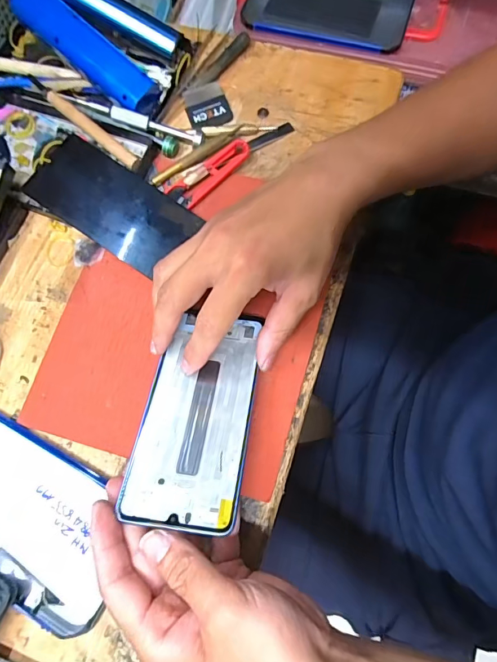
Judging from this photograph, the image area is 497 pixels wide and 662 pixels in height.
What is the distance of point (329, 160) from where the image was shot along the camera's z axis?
26.7 centimetres

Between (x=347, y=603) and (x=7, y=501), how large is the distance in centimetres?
37.4

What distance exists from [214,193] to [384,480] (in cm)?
33.5

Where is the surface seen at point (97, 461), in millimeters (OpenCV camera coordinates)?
(-113, 99, 309)

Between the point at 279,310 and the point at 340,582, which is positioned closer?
the point at 279,310

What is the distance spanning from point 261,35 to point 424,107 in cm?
25.2

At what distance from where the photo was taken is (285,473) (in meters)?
0.296

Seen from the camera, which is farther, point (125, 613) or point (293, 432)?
point (293, 432)

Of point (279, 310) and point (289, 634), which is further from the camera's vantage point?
point (279, 310)

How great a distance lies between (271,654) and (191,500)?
0.091m

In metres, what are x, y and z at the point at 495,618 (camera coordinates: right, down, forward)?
(0.217, 0.252, 0.339)

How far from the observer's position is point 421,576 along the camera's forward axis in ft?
1.273

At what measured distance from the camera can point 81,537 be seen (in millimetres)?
284

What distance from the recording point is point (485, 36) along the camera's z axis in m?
0.432

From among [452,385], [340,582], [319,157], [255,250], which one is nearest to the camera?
[255,250]

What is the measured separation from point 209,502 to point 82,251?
236 mm

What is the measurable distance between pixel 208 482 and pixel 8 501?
0.520ft

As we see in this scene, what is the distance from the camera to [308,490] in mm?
471

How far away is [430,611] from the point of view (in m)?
0.384

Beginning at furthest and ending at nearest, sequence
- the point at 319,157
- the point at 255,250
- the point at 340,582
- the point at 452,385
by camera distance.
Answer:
the point at 340,582 → the point at 452,385 → the point at 319,157 → the point at 255,250

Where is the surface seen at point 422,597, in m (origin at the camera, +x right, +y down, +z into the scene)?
(0.173, 0.265, 0.388)

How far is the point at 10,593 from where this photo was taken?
26.9 centimetres

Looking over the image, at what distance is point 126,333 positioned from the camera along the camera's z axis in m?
0.331
